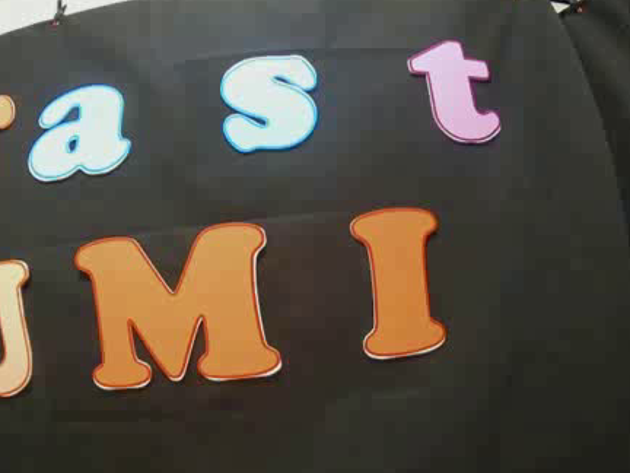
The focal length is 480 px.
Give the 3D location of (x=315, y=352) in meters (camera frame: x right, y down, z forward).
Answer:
(0.000, 0.239, 0.841)

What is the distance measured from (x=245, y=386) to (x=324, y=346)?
0.548ft

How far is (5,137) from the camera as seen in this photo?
892 mm

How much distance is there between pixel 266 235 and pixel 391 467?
0.56 meters

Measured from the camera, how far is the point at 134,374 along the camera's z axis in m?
0.81

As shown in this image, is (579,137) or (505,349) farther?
(579,137)

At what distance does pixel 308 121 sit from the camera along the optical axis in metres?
0.94

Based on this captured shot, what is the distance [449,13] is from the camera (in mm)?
1034

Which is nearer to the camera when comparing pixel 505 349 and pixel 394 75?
pixel 505 349

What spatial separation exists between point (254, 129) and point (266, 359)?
0.51 meters

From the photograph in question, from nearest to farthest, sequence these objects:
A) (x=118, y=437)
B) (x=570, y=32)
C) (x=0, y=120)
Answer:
1. (x=118, y=437)
2. (x=0, y=120)
3. (x=570, y=32)

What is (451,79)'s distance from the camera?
987 mm

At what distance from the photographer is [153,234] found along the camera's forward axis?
86.6 centimetres

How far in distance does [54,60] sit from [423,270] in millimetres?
997

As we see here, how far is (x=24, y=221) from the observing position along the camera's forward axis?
85.8 centimetres

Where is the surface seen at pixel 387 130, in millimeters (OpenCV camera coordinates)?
(142, -249, 944)

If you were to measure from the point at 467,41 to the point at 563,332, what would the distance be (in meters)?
0.79

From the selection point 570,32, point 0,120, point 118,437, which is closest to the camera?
point 118,437

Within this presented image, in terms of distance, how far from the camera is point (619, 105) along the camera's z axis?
0.95 m

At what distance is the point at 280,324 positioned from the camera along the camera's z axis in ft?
2.78

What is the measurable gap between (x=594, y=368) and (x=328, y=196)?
0.69 m

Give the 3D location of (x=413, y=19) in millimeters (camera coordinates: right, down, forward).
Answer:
(219, -601, 1018)

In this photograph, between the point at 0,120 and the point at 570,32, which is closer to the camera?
the point at 0,120
